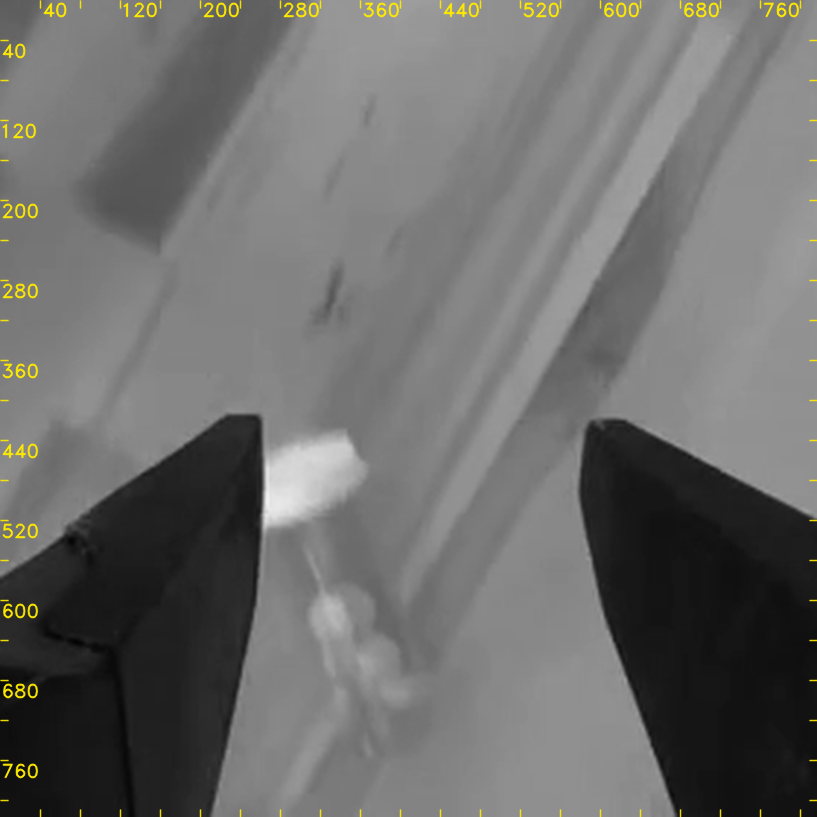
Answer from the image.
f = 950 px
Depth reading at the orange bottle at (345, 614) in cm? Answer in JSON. {"estimate_cm": 19.2}
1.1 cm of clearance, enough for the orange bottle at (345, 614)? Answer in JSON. {"estimate": false}
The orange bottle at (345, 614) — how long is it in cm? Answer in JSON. {"estimate_cm": 6.8}
